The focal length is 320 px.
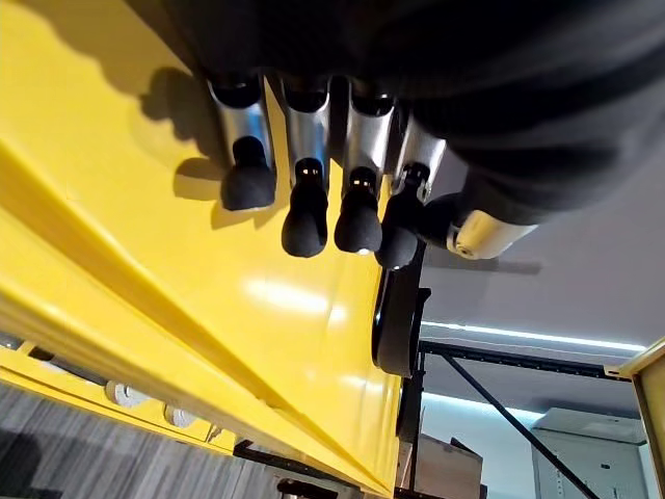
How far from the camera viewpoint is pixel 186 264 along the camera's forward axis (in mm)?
98

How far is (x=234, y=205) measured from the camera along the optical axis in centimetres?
9.7

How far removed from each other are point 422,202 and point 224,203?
7.0 centimetres

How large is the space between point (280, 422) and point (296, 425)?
2.1 centimetres

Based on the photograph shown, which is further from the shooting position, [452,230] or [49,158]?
[452,230]

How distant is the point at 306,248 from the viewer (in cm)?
10.8

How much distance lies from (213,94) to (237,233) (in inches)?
1.82

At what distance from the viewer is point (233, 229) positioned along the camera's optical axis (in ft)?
0.383

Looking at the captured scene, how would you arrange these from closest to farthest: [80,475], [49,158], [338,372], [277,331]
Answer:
[49,158]
[277,331]
[338,372]
[80,475]

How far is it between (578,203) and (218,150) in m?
0.100

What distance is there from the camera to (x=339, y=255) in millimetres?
230

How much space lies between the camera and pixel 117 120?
0.254 feet

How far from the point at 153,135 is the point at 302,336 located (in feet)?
0.392

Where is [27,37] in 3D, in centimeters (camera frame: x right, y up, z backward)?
(-6.1, 4.5, -6.2)

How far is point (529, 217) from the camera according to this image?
0.083 metres

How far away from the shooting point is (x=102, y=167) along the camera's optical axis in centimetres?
7.5

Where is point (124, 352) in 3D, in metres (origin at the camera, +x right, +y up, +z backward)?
(-0.055, -0.022, -0.083)

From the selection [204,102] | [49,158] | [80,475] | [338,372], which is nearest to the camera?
[49,158]

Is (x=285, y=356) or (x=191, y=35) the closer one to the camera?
(x=191, y=35)

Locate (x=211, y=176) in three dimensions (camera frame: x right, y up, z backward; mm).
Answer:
(-41, 29, -103)

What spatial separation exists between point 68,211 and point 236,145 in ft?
0.153

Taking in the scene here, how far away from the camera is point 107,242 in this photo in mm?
76

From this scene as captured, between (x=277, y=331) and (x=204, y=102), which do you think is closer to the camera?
(x=204, y=102)
